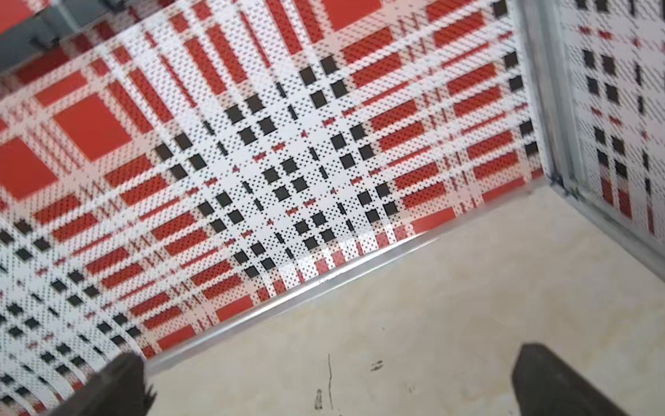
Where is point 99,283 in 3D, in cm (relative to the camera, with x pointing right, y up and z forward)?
(-35.9, -10.5, 60.6)

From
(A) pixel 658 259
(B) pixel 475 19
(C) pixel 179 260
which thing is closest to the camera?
(A) pixel 658 259

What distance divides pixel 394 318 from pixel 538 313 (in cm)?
15.8

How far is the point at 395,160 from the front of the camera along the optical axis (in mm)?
572

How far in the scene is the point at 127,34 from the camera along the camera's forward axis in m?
0.434

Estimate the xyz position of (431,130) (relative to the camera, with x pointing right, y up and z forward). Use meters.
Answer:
(0.144, 0.107, 0.553)

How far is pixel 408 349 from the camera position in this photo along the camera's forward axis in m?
0.452

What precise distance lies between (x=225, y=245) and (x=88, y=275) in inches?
8.24

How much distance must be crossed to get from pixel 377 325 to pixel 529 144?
344 millimetres

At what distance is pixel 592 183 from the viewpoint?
1.693 ft

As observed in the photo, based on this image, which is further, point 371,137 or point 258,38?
point 371,137

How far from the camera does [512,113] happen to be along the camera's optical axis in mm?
556

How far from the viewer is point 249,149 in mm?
534

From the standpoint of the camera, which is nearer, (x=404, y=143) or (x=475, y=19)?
(x=475, y=19)

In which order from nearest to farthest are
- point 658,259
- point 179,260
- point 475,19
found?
point 658,259, point 475,19, point 179,260

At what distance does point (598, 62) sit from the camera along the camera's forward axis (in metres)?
0.414

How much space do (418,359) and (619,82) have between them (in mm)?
349

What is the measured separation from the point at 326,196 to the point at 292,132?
4.44 inches

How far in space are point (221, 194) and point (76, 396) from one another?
0.500 metres

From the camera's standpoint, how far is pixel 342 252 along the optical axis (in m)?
0.650

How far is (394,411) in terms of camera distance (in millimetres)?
413

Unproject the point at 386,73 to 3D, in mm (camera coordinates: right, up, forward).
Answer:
(72, 169, 501)

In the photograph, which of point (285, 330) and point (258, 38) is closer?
point (258, 38)
